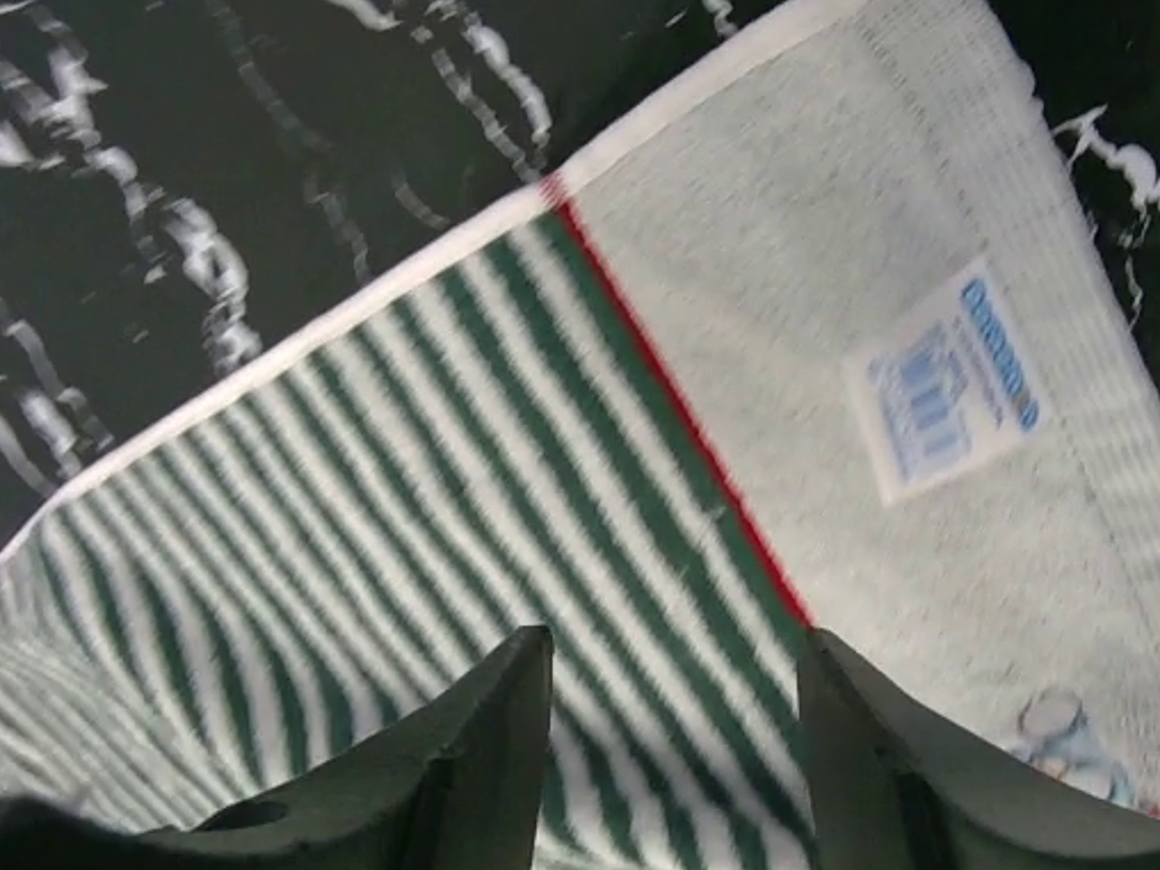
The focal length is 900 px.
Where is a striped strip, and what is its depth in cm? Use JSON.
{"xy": [473, 469], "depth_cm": 23.5}
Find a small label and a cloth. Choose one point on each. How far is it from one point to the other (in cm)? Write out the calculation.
Small label: at (944, 393), depth ≈ 18.2 cm
Cloth: at (578, 423), depth ≈ 21.7 cm
Offset in the image plane ≈ 7.9 cm
Depth offset = 21.7 - 18.2 = 3.5 cm
Distance = sqrt(offset in the image plane^2 + depth offset^2) = sqrt(7.9^2 + 3.5^2) = 8.6 cm
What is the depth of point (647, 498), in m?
0.220
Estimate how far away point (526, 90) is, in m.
0.185
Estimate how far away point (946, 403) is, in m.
0.183
